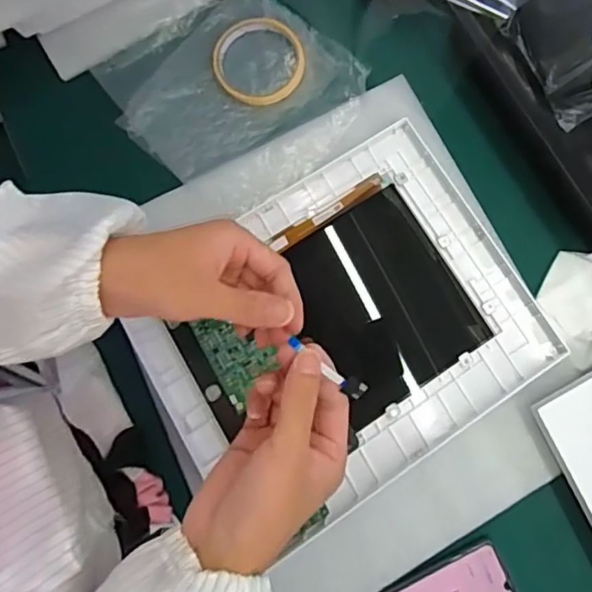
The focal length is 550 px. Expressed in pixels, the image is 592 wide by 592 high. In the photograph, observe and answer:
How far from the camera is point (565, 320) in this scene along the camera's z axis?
0.475 metres

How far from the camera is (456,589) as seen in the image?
0.475 meters

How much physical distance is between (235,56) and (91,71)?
0.139 m

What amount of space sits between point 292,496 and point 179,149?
341mm

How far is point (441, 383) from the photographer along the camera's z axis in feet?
1.573

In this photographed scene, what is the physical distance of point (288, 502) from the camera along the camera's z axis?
314 mm

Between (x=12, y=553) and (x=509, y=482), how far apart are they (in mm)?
348

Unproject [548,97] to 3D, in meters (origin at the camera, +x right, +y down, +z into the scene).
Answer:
(0.246, -0.193, 0.478)

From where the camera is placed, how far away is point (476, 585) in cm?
47.3

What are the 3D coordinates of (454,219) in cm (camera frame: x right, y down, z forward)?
(14.7, -7.2, 48.3)

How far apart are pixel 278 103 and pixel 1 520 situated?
1.232ft

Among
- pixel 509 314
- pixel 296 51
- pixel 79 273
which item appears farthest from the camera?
pixel 296 51

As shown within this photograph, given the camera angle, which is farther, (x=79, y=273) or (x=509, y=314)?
(x=509, y=314)

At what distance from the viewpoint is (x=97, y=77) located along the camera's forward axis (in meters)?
0.545

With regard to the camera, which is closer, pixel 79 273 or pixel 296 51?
pixel 79 273

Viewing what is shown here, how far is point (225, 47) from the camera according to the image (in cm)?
53.5

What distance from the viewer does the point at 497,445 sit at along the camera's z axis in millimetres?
480

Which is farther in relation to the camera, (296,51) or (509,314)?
(296,51)

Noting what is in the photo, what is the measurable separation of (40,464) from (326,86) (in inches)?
14.63

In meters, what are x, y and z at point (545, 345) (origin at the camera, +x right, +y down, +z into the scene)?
(0.220, 0.041, 0.469)

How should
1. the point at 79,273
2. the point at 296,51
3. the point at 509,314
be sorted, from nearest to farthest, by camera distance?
the point at 79,273, the point at 509,314, the point at 296,51

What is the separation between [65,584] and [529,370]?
0.347 meters

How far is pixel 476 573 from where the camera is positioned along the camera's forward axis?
47.4cm
